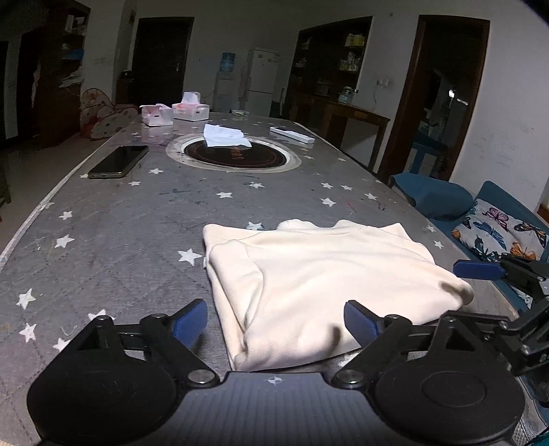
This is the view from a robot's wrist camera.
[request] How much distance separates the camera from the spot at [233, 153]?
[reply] 56.0 centimeters
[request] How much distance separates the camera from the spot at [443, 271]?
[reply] 24.9 centimeters
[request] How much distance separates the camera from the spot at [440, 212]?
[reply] 125.5 centimeters
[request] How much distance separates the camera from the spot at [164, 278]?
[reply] 21.5 centimeters
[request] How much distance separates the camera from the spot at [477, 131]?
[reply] 135.1 centimeters
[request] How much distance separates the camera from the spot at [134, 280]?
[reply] 20.4 centimeters
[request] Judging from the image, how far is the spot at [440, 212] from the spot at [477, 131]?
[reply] 88.0 centimeters
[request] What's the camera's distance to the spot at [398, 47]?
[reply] 186.8 centimeters
